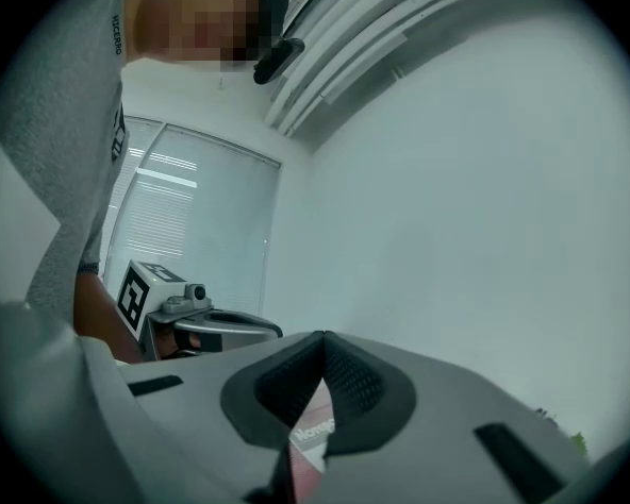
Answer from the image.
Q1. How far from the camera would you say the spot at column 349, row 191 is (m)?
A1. around 0.964 m

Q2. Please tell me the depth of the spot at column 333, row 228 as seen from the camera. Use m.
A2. around 1.025 m

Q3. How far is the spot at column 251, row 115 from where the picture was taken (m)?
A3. around 1.233 m

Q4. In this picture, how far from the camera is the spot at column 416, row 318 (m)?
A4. around 0.508 m

